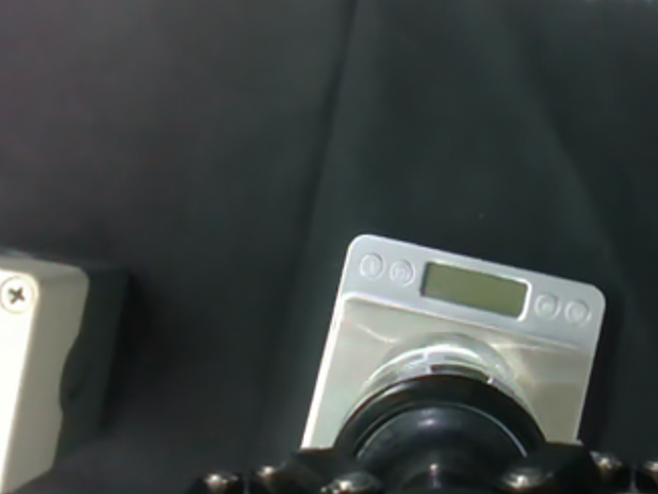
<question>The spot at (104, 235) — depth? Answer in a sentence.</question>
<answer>Measured from the camera, the spot at (104, 235) is 39.6 cm away.</answer>
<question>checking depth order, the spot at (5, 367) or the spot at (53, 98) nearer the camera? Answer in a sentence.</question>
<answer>Of the spot at (5, 367) and the spot at (53, 98), the camera is closer to the spot at (5, 367).</answer>
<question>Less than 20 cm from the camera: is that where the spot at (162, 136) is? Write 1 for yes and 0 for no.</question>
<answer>0</answer>
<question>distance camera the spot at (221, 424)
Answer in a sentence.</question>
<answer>The picture puts the spot at (221, 424) at a depth of 39.0 cm.</answer>
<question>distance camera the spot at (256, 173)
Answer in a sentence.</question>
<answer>Looking through the camera, the spot at (256, 173) is about 38.7 cm away.</answer>
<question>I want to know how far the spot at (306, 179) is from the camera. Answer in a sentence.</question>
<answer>From the lens, the spot at (306, 179) is about 38.4 cm away.</answer>
